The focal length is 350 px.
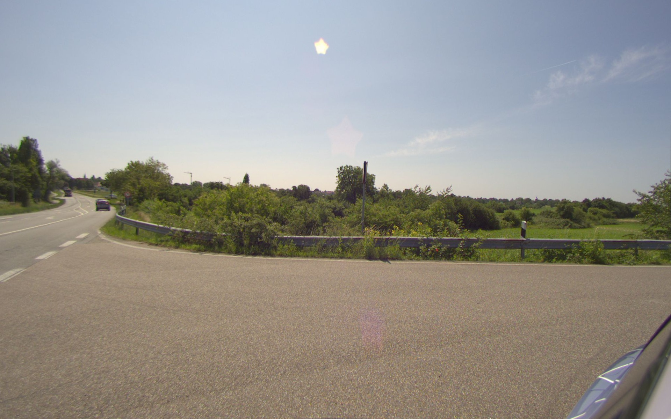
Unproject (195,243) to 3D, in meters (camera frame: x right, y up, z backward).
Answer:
(-4.43, -1.22, -11.37)

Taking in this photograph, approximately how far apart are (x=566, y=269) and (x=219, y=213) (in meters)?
13.0

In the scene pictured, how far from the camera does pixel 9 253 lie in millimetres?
9910

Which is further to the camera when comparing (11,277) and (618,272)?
(618,272)

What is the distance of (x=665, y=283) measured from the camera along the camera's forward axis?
6888 millimetres

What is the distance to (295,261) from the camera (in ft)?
28.6

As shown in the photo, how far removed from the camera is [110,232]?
51.4 feet

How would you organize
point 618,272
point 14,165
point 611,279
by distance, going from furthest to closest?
point 14,165
point 618,272
point 611,279

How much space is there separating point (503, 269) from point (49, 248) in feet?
43.7

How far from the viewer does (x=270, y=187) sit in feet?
54.9

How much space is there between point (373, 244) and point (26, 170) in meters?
75.5

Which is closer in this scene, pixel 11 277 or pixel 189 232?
pixel 11 277

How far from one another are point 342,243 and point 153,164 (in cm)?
5677

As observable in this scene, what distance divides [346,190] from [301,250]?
6963 centimetres

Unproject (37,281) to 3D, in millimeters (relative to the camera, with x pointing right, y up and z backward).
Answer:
(-5429, -1357, -6415)

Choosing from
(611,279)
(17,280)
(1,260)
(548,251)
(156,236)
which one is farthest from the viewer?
(156,236)

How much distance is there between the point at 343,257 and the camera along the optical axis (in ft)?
31.4

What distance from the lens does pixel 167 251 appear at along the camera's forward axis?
10.4m

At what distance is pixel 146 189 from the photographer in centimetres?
5263

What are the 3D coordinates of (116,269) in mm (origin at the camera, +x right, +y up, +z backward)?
(-4665, -1350, -7557)

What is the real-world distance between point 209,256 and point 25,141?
9181 centimetres

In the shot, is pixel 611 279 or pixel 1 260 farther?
pixel 1 260

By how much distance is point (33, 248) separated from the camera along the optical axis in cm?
1106
